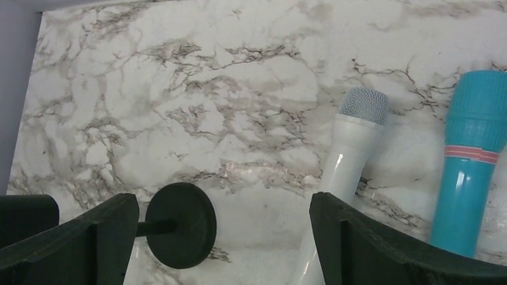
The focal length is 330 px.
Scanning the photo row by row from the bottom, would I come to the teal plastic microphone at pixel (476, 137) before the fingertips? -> No.
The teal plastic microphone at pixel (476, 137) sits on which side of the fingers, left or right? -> I'd say right.
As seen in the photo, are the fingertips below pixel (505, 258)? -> No.
